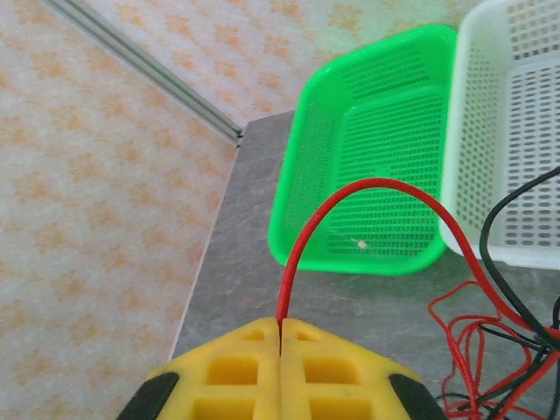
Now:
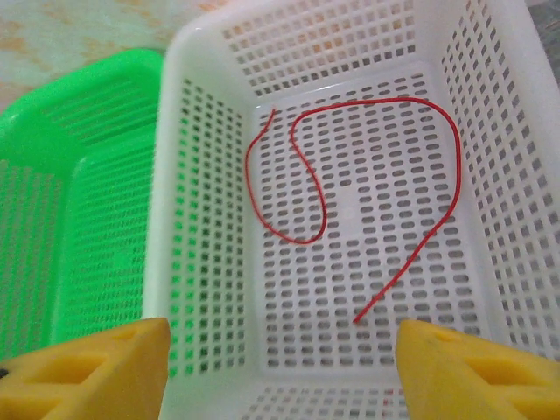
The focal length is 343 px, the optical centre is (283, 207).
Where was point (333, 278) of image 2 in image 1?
out of view
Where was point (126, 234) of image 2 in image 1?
[385, 157]
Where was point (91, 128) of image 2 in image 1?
[367, 85]
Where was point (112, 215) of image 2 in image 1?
[374, 145]
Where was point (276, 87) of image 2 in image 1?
[534, 53]
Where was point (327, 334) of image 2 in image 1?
out of view
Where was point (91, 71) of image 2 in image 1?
[389, 41]
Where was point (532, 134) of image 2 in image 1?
out of view
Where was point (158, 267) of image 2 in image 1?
[455, 150]
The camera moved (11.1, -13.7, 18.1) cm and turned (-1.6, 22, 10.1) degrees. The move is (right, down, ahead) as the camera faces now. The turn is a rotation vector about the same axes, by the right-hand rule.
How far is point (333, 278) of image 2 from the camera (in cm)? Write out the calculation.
Match in image 1: out of view, so can't triangulate
Depth ≈ 29.4 cm
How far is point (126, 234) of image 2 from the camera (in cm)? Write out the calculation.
Match in image 1: (385, 157)
Lens distortion: small
Without the rotation = (385, 157) rotated by (1.6, -22, -10.1) degrees = (240, 144)
Parallax in x = 240 - 126 = 114 px
Pixels from centre = 240 - 283 = -43 px
Depth = (focal length × move right - pixels from centre × move ahead) / parallax = (343 × 11.1 - (-43) × 18.1) / 114 = (3807.3 - (-778.3)) / 114 = 4585.6 / 114 = 40.2 cm
